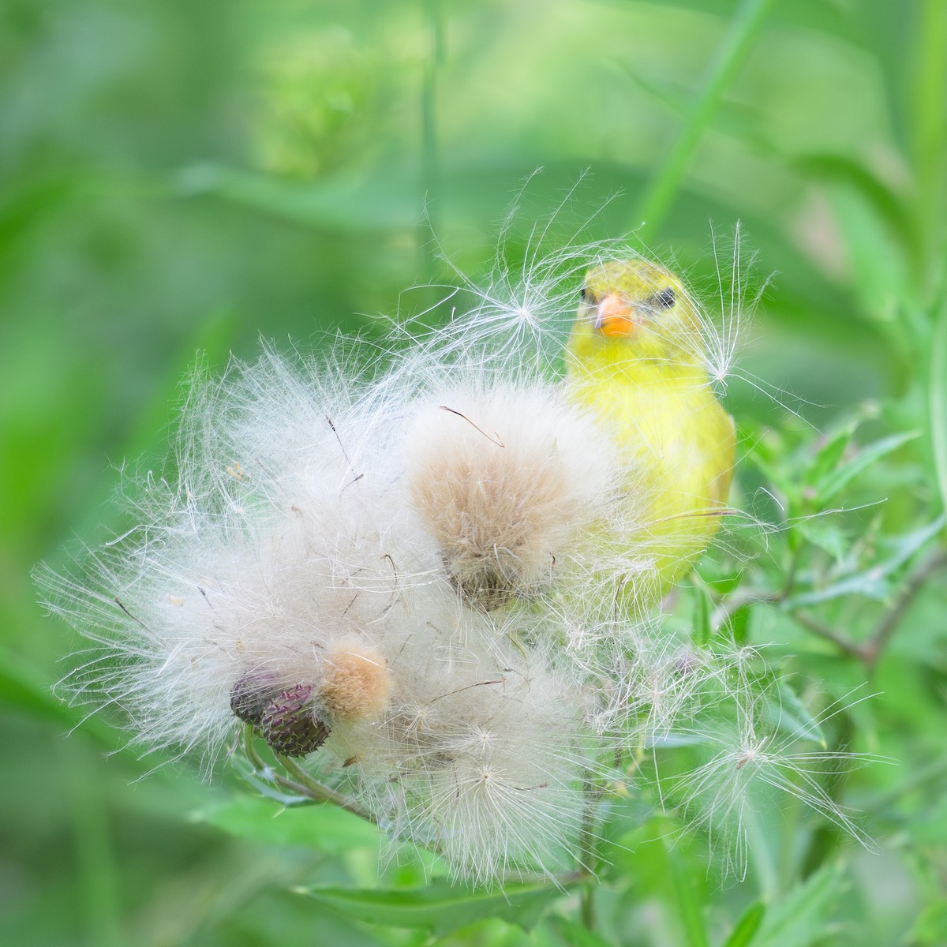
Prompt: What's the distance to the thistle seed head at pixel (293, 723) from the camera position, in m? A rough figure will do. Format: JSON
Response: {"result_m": 0.26}

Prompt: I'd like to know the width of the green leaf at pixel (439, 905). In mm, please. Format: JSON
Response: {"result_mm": 10}

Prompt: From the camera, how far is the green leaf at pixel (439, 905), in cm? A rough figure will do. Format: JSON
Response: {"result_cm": 30}

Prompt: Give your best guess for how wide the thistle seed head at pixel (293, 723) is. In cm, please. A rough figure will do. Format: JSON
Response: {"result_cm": 1}

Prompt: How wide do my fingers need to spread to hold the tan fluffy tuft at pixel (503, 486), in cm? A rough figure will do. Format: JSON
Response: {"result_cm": 3}

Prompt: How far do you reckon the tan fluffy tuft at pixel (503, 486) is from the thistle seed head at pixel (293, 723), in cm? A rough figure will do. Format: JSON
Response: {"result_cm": 5}

